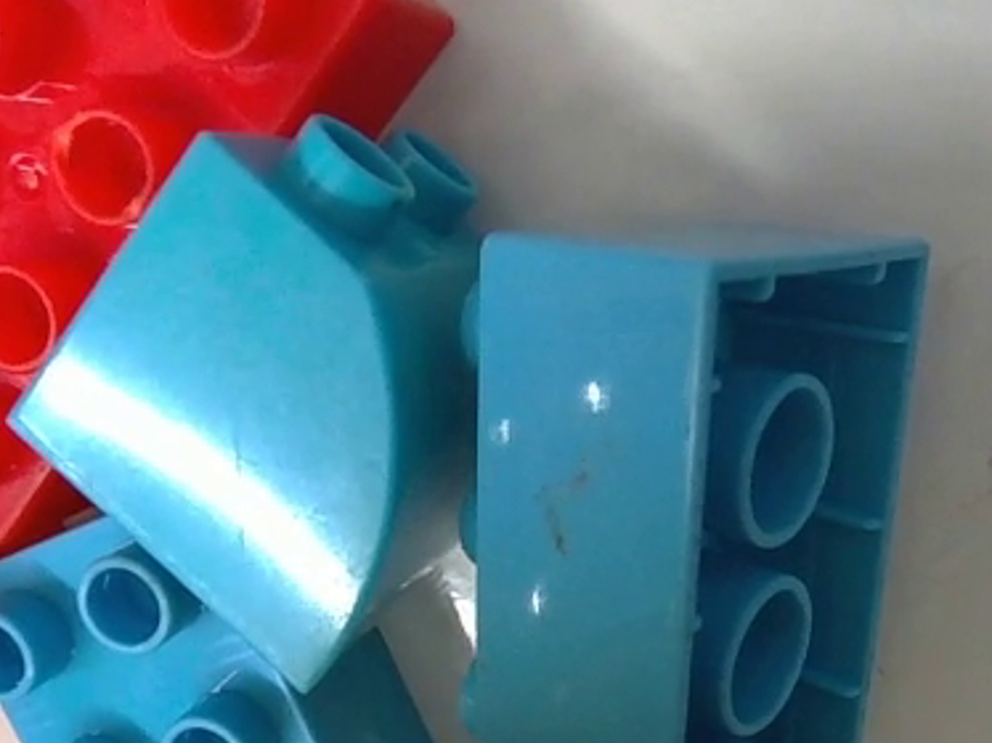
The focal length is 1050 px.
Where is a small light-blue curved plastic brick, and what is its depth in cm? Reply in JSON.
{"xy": [253, 394], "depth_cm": 7.4}
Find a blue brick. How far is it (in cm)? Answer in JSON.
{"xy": [696, 394], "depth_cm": 6.3}
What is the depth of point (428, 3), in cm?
9.1
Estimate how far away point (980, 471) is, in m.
0.096
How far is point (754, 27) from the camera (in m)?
0.090
